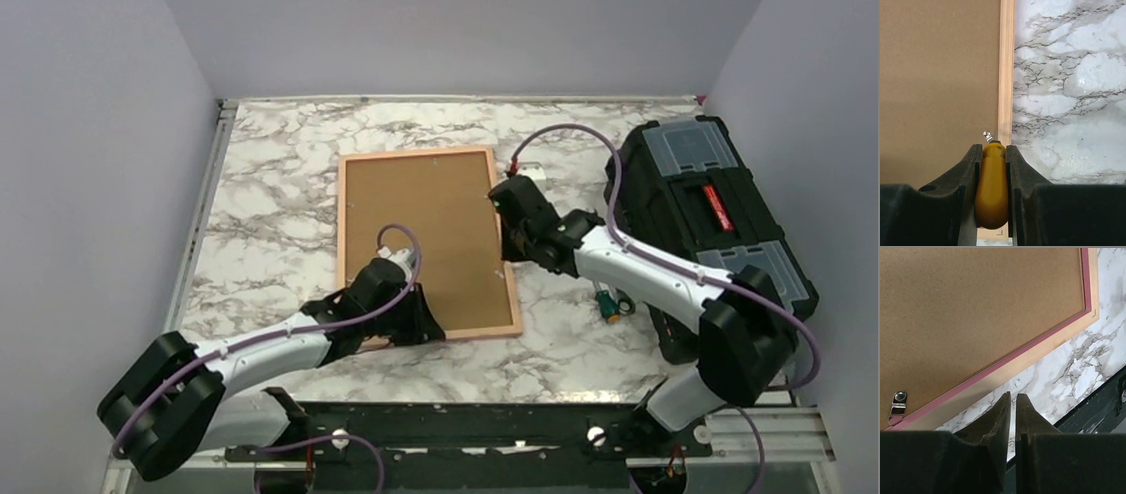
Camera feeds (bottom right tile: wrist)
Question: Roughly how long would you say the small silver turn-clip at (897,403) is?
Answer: 23 millimeters

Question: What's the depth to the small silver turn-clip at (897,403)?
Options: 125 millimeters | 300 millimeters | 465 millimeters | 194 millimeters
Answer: 125 millimeters

